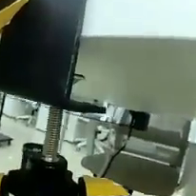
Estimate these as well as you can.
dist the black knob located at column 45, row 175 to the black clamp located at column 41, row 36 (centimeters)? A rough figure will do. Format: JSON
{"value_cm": 7}
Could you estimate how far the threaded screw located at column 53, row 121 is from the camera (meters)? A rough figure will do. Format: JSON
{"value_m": 0.10}
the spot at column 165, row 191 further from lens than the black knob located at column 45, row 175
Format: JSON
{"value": true}
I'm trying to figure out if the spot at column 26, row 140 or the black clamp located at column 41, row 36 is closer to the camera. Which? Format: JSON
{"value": "black clamp located at column 41, row 36"}
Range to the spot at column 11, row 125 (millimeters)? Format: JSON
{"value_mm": 2717}
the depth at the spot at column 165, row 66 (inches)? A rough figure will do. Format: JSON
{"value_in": 3}
